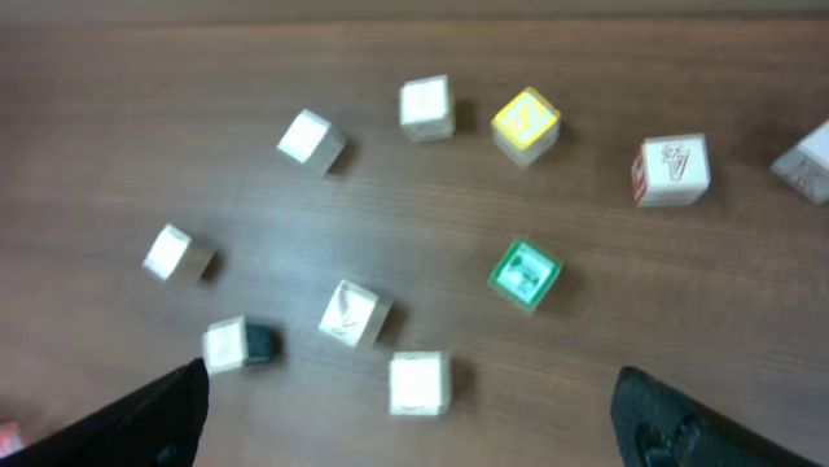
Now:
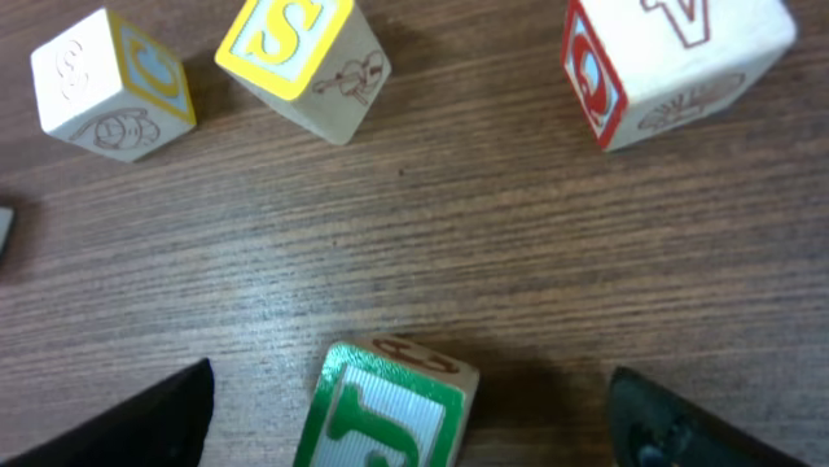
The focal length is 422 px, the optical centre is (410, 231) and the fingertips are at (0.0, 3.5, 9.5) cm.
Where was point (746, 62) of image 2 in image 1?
[690, 191]
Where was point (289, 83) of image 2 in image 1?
[521, 143]
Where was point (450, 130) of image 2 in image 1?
[574, 177]
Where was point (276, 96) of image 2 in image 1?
[514, 145]
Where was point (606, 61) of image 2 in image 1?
[645, 173]
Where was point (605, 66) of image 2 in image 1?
[644, 174]
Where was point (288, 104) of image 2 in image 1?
[516, 150]
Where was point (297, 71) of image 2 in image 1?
[526, 139]
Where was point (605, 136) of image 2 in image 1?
[637, 200]
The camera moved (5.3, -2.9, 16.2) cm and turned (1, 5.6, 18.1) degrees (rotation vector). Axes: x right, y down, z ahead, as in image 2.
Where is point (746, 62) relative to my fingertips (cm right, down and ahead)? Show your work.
Same point in image 1: (690, 191)
Lens distortion: small
With the camera's turn undone = (690, 191) rotated by (-1, -5.6, -18.1) degrees = (611, 126)
Shift in x = 611 - 746 = -135 px
Pixels from centre = 611 - 410 = 201 px
Depth = (focal length * move right - pixels from centre * move ahead) / shift = (422 * 5.3 - 201 * 16.2) / (-135) = (2236.6 - 3256.2) / (-135) = -1019.6 / (-135) = 7.6 cm
Right of the camera = (x - centre x) * depth / focal length = (746 - 410) * 7.6 / 422 = 6.1 cm
Down from the camera = (y - centre y) * depth / focal length = (62 - 231) * 7.6 / 422 = -3.0 cm
Offset = (right, down, depth) - fingertips = (6.1, -3.0, 7.6) - (0.0, 3.5, 9.5) = (6.1, -6.5, -1.9) cm
Would closing now pinch that exact spot? no
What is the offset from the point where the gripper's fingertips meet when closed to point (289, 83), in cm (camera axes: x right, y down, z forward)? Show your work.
Same point in image 1: (521, 143)
Lens distortion: small
With the camera's turn undone = (521, 143) rotated by (-1, -5.6, -18.1) degrees = (447, 129)
Shift in x = 447 - 289 = 158 px
Pixels from centre = 447 - 410 = 37 px
Depth = (focal length * move right - pixels from centre * move ahead) / shift = (422 * 5.3 - 37 * 16.2) / 158 = (2236.6 - 599.4) / 158 = 1637.2 / 158 = 10.4 cm
Right of the camera = (x - centre x) * depth / focal length = (289 - 410) * 10.4 / 422 = -3.0 cm
Down from the camera = (y - centre y) * depth / focal length = (83 - 231) * 10.4 / 422 = -3.6 cm
Offset = (right, down, depth) - fingertips = (-3.0, -3.6, 10.4) - (0.0, 3.5, 9.5) = (-3.0, -7.1, 0.9) cm
Would closing now pinch that exact spot? no
